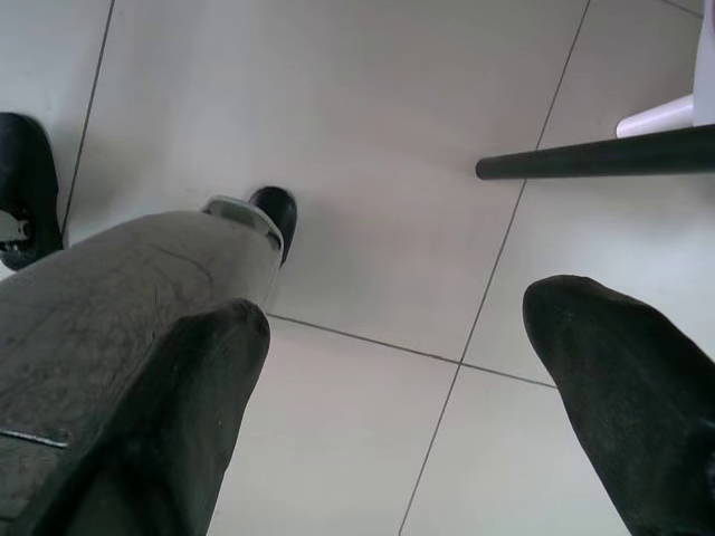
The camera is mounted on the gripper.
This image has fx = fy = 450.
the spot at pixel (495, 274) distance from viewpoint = 64cm
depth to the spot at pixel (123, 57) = 54cm
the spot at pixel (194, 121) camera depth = 56cm
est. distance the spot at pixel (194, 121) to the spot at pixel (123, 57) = 11cm
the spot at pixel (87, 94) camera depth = 54cm
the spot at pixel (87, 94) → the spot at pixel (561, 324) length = 62cm
